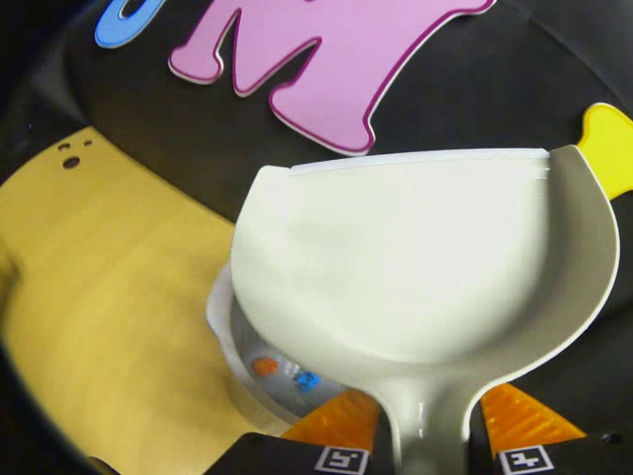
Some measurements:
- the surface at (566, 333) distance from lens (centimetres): 8.7
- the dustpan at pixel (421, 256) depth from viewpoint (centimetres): 15.6
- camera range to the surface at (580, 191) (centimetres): 11.8
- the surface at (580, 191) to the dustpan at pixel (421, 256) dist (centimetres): 10.3
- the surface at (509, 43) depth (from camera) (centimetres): 17.4
